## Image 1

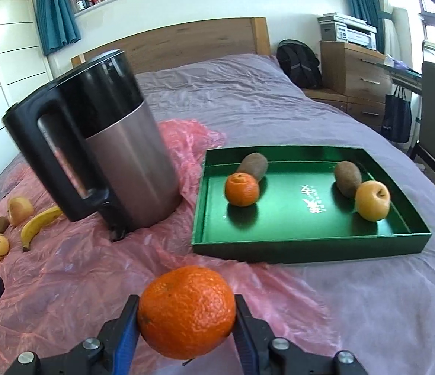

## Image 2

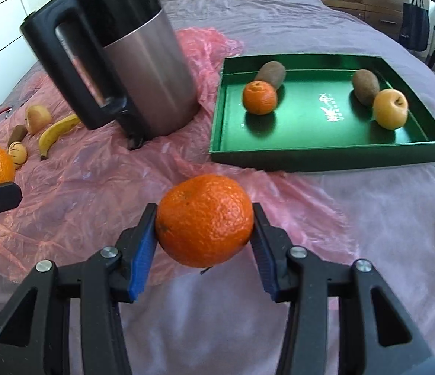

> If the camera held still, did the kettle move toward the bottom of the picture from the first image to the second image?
no
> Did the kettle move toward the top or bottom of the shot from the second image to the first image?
bottom
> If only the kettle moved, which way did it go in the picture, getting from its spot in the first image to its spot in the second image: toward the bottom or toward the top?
toward the top
